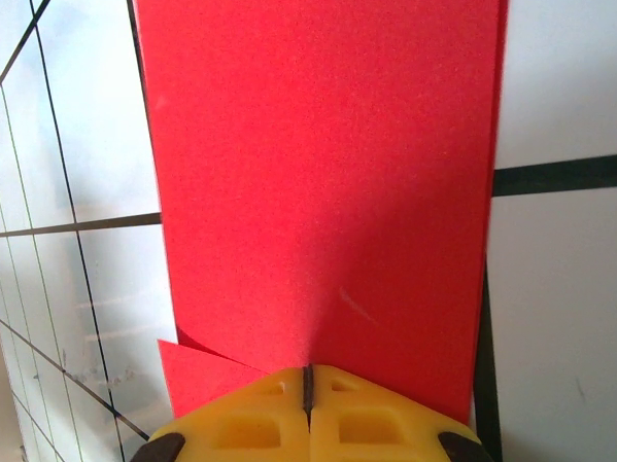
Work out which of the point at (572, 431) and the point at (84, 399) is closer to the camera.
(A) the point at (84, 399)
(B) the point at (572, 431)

B

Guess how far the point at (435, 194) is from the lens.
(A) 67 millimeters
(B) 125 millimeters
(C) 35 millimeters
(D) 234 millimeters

A

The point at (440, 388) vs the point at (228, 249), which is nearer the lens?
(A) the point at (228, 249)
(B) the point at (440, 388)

B

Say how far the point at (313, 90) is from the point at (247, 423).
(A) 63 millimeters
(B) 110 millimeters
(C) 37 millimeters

A

